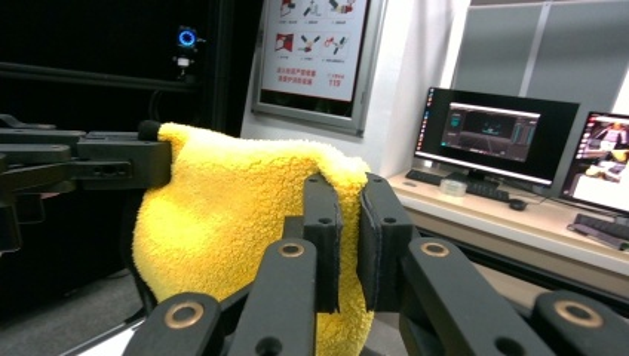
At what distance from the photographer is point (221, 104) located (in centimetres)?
142.0

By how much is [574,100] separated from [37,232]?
92.22 inches

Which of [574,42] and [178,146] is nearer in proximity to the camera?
[178,146]

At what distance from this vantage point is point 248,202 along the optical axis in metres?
0.144

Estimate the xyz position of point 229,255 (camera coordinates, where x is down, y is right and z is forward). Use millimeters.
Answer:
(34, -37, 141)

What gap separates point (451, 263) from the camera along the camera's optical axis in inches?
2.64

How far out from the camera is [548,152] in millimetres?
1347

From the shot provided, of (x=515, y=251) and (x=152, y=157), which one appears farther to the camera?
(x=515, y=251)

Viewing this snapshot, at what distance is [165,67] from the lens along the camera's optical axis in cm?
133.7

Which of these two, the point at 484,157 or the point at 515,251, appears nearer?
the point at 515,251

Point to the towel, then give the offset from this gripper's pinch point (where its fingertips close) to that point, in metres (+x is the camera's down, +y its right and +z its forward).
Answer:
[223,223], offset (0.015, -0.051, 0.037)

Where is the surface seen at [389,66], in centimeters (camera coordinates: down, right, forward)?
(-43.6, 29.4, 125.5)

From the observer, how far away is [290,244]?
0.240 feet

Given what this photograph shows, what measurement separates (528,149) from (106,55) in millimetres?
1721

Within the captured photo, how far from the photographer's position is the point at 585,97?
1.422 meters

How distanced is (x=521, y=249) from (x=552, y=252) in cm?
8.6

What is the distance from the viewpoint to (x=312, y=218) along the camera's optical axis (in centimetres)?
8.1

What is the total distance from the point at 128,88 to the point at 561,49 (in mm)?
1861
